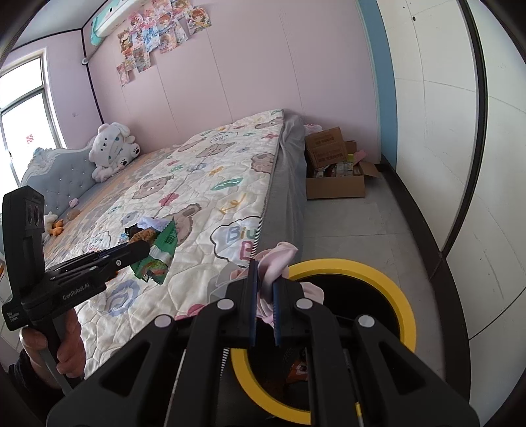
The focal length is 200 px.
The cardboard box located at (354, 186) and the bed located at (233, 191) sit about 106.2 cm from each other.
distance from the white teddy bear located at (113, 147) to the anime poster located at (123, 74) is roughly 86.6 cm
